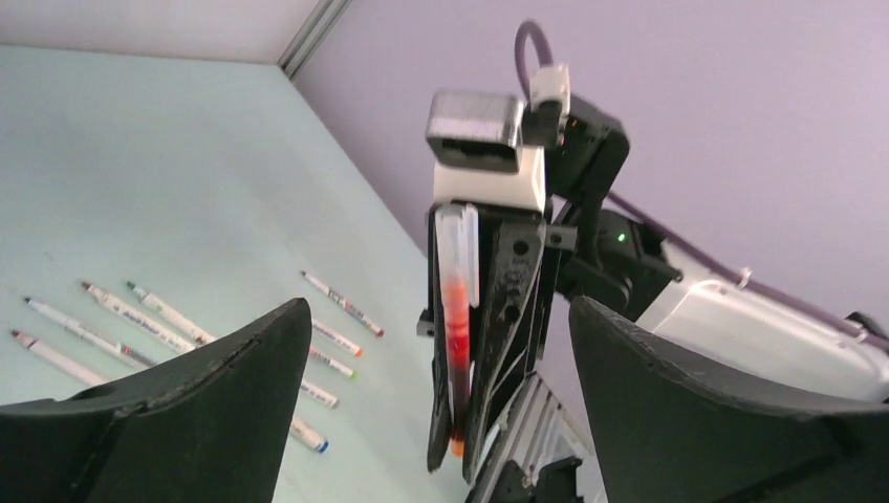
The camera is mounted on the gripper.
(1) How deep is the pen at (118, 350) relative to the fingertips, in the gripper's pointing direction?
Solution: The along-axis distance from the fingertips to the pen at (118, 350) works out to 9.4cm.
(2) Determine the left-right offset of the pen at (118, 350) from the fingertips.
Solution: Lining my fingers up with the pen at (118, 350) takes a sideways move of 27.2cm to the left.
